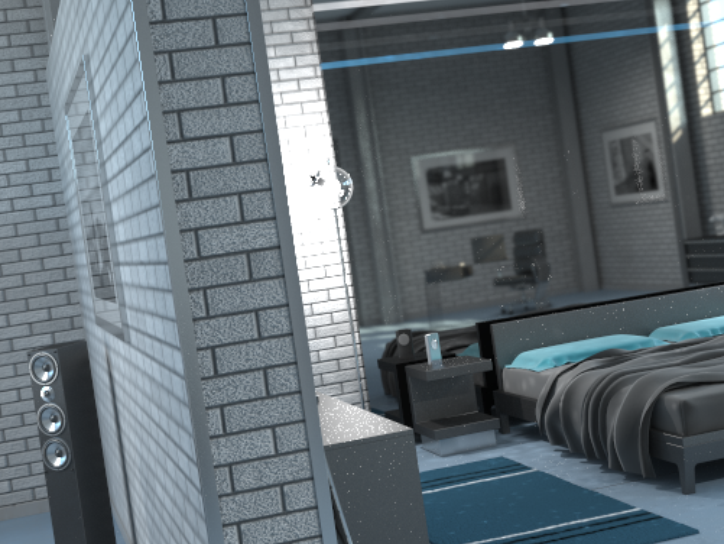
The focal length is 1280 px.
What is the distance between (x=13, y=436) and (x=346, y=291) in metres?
2.07

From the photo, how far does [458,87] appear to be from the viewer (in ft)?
25.9

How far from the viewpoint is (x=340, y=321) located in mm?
7837

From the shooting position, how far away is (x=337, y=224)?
730 centimetres

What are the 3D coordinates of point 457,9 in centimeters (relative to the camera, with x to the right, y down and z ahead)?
(59, -162, 788)

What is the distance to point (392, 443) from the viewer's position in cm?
434

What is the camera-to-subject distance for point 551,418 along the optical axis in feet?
22.4

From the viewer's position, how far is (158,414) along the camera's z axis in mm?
3911

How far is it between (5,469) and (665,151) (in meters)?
4.52

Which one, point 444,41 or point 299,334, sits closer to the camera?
point 299,334

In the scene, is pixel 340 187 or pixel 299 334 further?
pixel 340 187

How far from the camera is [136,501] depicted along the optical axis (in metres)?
5.31

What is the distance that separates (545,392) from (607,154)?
75.1 inches

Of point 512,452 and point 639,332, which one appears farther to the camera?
point 639,332

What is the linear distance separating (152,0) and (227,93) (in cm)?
28

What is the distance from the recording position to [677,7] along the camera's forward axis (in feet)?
27.2

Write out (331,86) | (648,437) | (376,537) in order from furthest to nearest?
(331,86) > (648,437) > (376,537)

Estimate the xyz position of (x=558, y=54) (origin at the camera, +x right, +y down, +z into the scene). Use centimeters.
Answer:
(124, -137, 806)

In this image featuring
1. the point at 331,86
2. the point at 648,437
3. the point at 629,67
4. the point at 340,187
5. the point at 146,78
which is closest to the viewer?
the point at 146,78

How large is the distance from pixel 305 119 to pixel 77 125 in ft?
8.79

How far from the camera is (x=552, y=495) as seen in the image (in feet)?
19.7

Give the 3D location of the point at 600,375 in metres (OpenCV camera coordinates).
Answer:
(1.20, 0.52, 6.48)

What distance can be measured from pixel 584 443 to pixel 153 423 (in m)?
2.95
